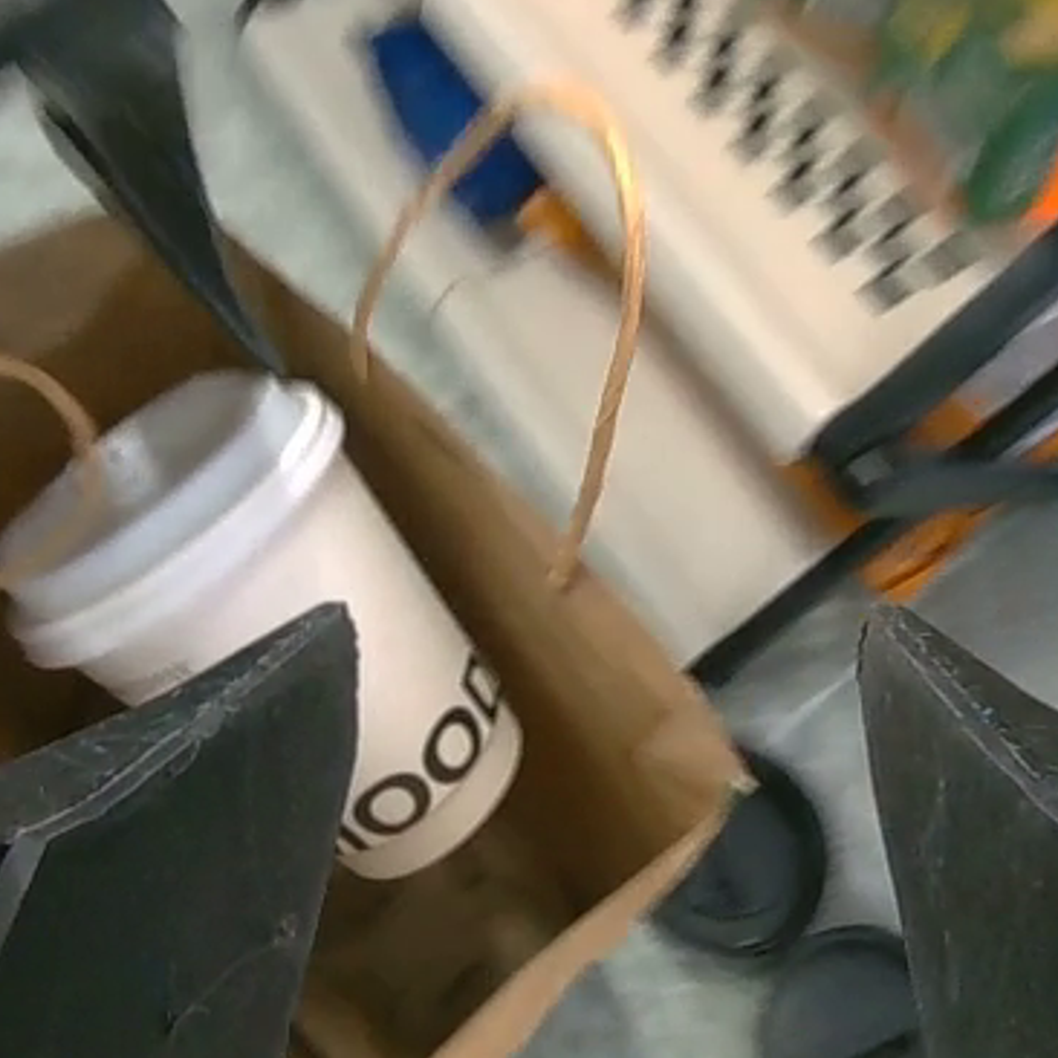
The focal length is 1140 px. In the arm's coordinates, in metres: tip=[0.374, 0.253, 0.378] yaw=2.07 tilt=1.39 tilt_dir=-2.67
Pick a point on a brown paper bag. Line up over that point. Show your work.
Brown paper bag: pixel (631, 770)
Spot straight below the gripper: (514, 967)
Error right in the image ≈ 0.022 m
Error up in the image ≈ 0.027 m
Image right, in the arm's axes = (cos(yaw), sin(yaw)) = (cos(2.07), sin(2.07)) = (-0.479, 0.878)
Image up, in the arm's axes = (-sin(yaw), cos(yaw)) = (-0.878, -0.479)
Move = error right × image right + error up × image up = 0.022 × (-0.479, 0.878) + 0.027 × (-0.878, -0.479) = (-0.034, 0.006) m
New position = tip + move = (0.374, 0.253) + (-0.034, 0.006) = (0.340, 0.259) m
Length of the move = √((-0.034)² + 0.006²) = 0.035 m
Already lined up (within 0.02 m)? 0.035 ≥ 0.02, so no
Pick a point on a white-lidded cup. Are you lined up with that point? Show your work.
White-lidded cup: pixel (238, 518)
Spot straight below the gripper: (514, 967)
Error right in the image ≈ -0.073 m
Error up in the image ≈ 0.057 m
Image right, in the arm's axes = (cos(yaw), sin(yaw)) = (cos(2.07), sin(2.07)) = (-0.479, 0.878)
Image up, in the arm's axes = (-sin(yaw), cos(yaw)) = (-0.878, -0.479)
Move = error right × image right + error up × image up = -0.073 × (-0.479, 0.878) + 0.057 × (-0.878, -0.479) = (-0.015, -0.091) m
New position = tip + move = (0.374, 0.253) + (-0.015, -0.091) = (0.359, 0.162) m
Length of the move = √((-0.015)² + (-0.091)²) = 0.092 m
Lined up (within 0.02 m)? 0.092 ≥ 0.02, so no
